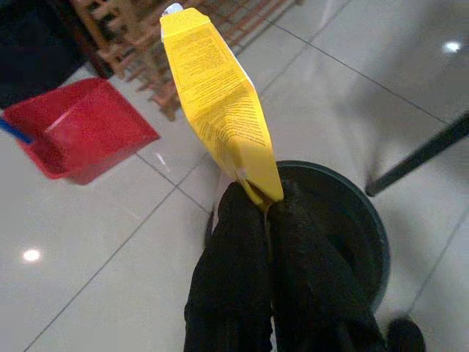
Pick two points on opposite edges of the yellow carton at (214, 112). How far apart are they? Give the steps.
Physical size ~ 3.2 cm
Endpoints: (189, 125), (256, 92)
Size in pixels = sqrt((256 - 189)**2 + (125 - 92)**2) = 75 px
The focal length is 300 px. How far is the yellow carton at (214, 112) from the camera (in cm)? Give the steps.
Depth = focal length * physical size / size in pixels = 300 * 3.2 / 75 = 12.8 cm
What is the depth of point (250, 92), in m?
0.126
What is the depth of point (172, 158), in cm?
73.2
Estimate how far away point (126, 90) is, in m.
0.790
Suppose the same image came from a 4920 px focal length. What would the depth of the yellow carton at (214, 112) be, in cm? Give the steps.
Depth = focal length * physical size / size in pixels = 4920 * 3.2 / 75 = 209.9 cm
